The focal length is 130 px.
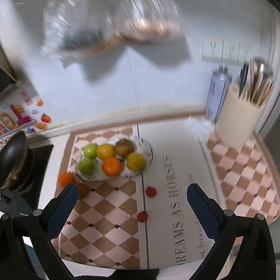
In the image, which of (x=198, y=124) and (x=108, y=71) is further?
(x=198, y=124)

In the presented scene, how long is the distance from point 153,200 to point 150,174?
3.41 inches

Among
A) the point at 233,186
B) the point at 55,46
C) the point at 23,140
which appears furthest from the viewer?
the point at 23,140

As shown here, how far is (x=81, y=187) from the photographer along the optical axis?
366 mm

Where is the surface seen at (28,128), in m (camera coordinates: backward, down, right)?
(-0.531, -0.075, -0.598)

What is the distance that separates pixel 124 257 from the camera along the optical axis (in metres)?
0.249

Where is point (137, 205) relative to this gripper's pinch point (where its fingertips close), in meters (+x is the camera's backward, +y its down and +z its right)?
(-0.221, 0.145, 0.002)

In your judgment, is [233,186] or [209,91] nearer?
[233,186]

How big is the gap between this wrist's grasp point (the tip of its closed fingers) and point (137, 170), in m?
0.266

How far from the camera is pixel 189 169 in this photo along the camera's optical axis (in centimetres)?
39.8

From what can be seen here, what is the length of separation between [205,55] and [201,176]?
42.1 centimetres

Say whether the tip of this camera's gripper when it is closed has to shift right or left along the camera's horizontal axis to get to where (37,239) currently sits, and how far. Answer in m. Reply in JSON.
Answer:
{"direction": "left", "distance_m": 0.045}

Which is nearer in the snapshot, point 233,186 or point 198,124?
point 233,186

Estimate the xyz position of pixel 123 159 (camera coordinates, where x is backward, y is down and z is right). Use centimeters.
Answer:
(-44.5, 6.7, -5.8)

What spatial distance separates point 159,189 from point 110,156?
7.37 inches

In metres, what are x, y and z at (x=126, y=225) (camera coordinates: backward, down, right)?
(-0.314, 0.236, -0.035)

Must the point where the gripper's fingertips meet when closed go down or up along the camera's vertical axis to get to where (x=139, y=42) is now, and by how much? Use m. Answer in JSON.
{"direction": "up", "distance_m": 0.324}

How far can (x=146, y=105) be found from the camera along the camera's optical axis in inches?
21.33

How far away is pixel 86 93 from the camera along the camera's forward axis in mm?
461

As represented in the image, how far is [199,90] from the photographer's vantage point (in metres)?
0.488

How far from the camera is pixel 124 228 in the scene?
307 mm

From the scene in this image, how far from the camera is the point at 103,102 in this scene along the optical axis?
0.503m

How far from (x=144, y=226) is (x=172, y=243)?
9.4cm

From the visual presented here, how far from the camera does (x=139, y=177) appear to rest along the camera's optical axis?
405 millimetres

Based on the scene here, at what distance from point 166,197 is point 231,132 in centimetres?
30.9

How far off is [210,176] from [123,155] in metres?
0.290

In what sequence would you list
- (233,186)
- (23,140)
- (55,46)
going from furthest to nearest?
(23,140) > (233,186) > (55,46)
